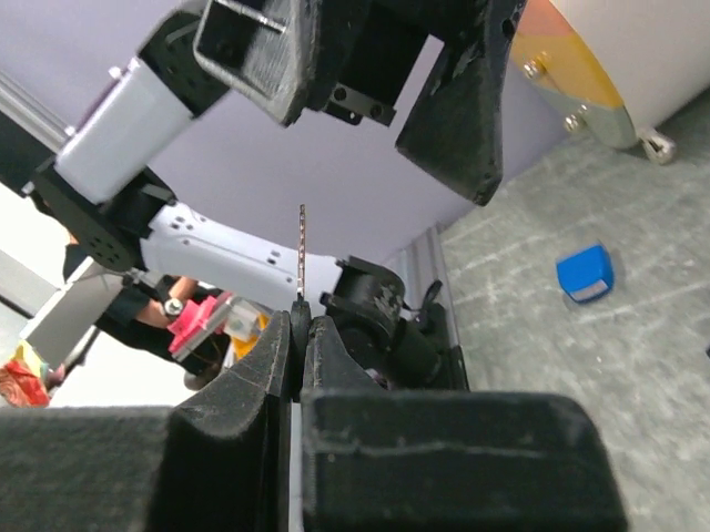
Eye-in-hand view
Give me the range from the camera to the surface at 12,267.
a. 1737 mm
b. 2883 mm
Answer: b
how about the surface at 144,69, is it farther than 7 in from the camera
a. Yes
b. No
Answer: a
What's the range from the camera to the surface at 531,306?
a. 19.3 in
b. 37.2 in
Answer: a
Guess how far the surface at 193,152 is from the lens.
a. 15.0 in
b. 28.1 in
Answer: b
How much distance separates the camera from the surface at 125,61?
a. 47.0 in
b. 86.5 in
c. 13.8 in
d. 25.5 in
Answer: d
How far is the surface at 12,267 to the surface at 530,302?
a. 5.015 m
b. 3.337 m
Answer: b
